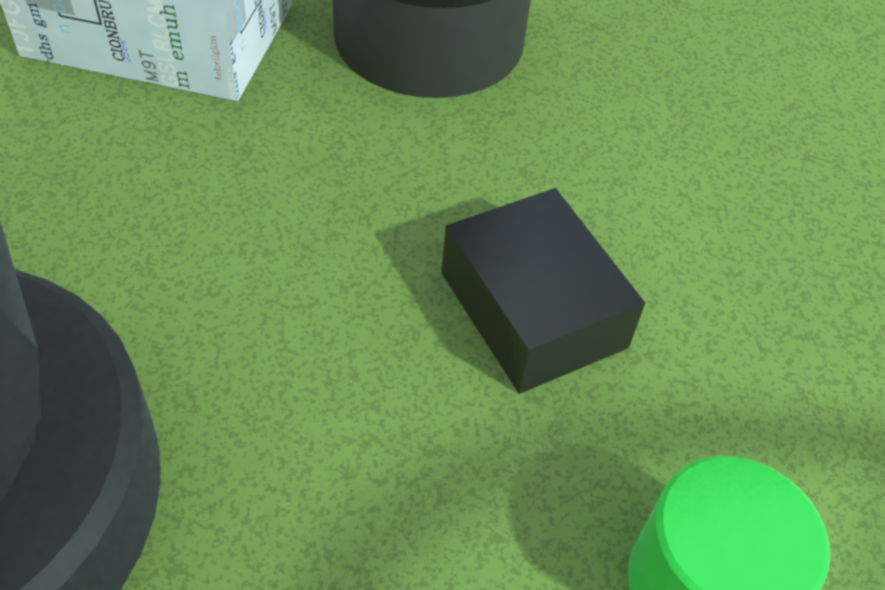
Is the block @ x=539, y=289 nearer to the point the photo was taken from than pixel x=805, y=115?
Yes
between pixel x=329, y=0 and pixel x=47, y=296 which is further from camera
Pixel x=329, y=0
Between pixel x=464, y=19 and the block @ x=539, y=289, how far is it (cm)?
11.2 cm
